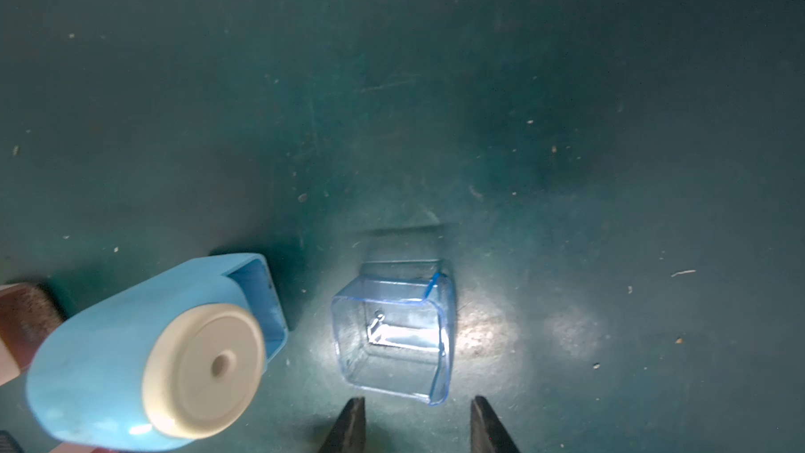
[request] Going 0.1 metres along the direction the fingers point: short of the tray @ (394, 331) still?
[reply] nope
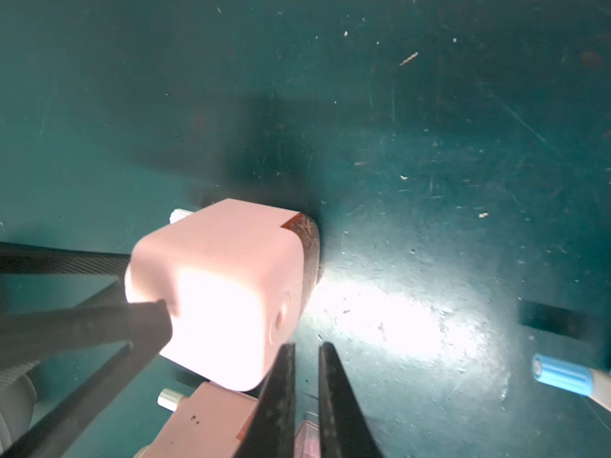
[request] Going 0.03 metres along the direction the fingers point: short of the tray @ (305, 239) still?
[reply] yep
